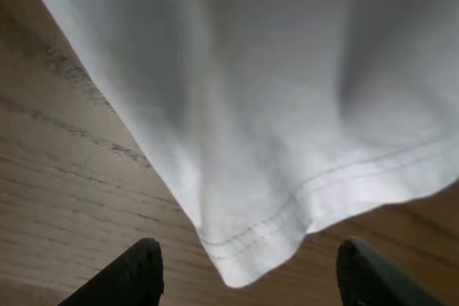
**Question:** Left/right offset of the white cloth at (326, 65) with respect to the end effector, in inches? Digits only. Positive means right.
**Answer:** +1.0

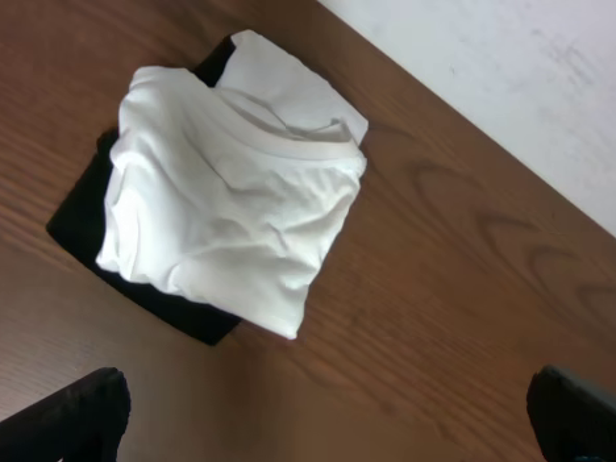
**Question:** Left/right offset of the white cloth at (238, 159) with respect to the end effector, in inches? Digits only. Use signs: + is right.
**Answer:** -2.7

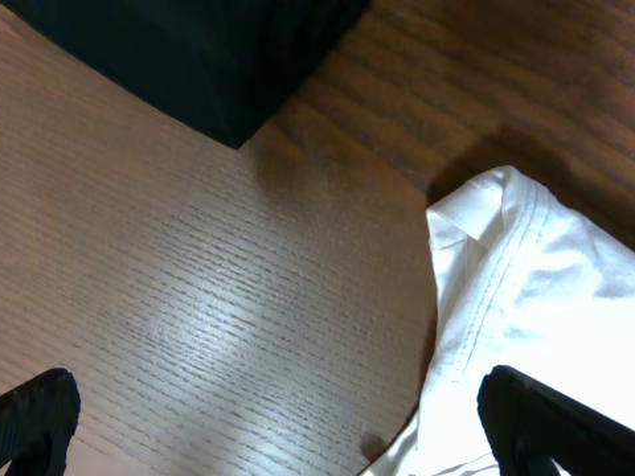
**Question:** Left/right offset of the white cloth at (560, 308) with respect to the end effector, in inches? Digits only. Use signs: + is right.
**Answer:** +4.4

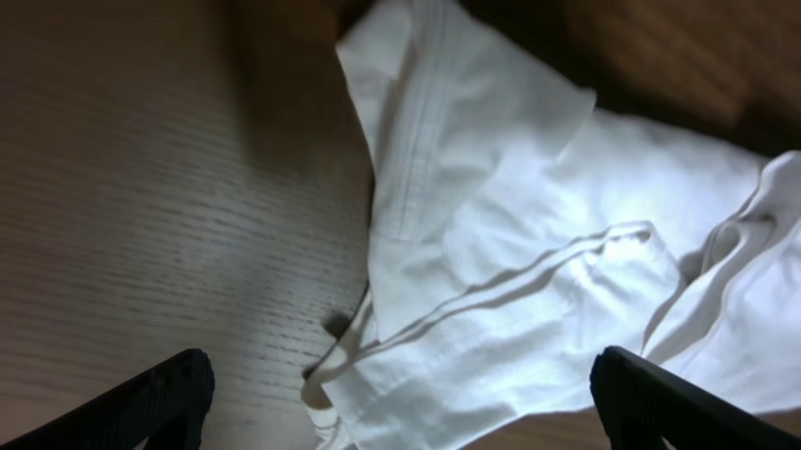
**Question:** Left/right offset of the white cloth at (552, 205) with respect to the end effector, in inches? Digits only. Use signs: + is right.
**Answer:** +2.5

